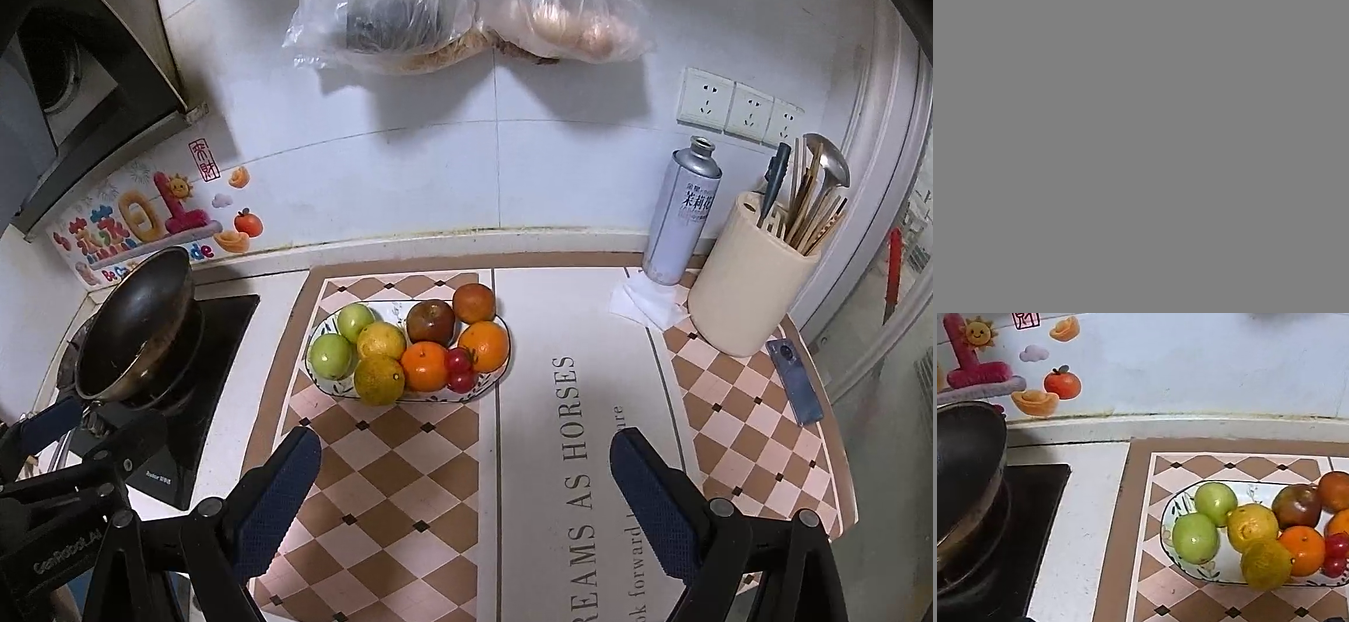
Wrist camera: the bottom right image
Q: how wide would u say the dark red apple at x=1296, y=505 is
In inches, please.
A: Around 2.5 inches across.
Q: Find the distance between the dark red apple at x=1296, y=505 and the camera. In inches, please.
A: Roughly 17.0 inches.
